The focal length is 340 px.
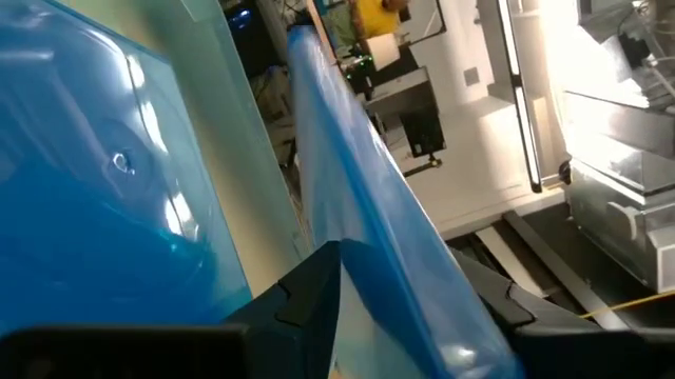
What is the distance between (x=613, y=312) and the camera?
11.367ft

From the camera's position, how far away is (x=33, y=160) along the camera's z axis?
0.132 meters

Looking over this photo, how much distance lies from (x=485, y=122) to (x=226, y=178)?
4.258m

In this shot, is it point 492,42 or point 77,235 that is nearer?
point 77,235

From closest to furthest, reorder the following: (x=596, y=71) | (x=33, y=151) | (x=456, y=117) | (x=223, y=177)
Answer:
(x=33, y=151) → (x=223, y=177) → (x=596, y=71) → (x=456, y=117)

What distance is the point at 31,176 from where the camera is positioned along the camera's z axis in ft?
0.424

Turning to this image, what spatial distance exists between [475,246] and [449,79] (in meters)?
2.441

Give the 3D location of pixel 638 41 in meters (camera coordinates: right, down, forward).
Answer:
(2.144, -1.092, 2.430)

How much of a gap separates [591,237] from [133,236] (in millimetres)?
5032

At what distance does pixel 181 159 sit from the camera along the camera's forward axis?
0.713 ft

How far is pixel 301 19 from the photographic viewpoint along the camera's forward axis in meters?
2.984

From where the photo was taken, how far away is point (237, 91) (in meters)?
0.269

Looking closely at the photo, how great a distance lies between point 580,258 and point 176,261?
4869mm

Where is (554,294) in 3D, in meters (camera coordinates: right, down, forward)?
(2.481, 1.175, 3.923)

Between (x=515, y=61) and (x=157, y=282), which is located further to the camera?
(x=515, y=61)

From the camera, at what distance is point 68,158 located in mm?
146

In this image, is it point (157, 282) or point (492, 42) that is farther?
point (492, 42)

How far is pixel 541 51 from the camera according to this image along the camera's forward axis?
332.1 cm

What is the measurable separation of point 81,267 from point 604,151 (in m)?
4.064

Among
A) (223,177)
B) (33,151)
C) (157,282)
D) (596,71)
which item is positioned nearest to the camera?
(33,151)

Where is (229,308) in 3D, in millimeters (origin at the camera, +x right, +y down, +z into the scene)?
(-68, 71, 208)

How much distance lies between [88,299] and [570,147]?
4.532m

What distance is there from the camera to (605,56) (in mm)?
2627
